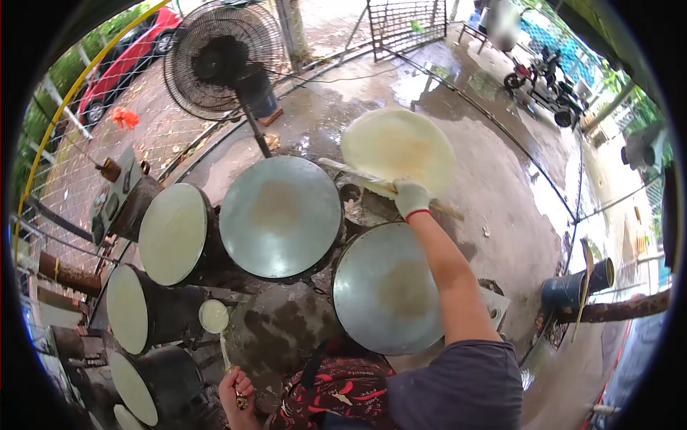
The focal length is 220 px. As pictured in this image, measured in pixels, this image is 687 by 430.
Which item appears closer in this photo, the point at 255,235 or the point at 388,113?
the point at 255,235

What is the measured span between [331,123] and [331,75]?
712 millimetres

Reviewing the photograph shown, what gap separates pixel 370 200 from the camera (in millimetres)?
959

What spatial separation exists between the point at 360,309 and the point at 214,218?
58.2cm

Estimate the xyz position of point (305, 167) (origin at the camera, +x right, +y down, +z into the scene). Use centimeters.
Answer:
(-13.0, -16.6, 69.4)

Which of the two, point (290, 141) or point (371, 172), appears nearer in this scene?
point (371, 172)

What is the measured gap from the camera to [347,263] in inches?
23.91

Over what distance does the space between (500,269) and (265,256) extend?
1757mm

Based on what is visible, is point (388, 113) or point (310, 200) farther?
point (388, 113)

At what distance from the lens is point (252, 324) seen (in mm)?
1259

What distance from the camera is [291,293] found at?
1331 mm

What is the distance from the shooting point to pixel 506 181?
5.593 ft

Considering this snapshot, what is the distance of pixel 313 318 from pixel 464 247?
1163 millimetres

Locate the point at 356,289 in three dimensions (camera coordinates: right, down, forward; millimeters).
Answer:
(29, 195, 581)

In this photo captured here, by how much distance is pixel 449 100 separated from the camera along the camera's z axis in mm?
2042

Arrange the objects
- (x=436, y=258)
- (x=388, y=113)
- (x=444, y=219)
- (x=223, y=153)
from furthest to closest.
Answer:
(x=223, y=153), (x=444, y=219), (x=388, y=113), (x=436, y=258)

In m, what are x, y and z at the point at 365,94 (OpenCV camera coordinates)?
(0.206, -1.272, 2.005)

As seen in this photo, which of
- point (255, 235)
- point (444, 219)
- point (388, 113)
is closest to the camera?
point (255, 235)

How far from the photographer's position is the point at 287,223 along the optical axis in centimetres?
63.1

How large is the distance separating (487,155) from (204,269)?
91.51 inches

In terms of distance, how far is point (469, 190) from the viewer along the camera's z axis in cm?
164.2

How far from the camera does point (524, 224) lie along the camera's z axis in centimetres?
156.3

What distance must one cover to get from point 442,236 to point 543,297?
2.134 meters
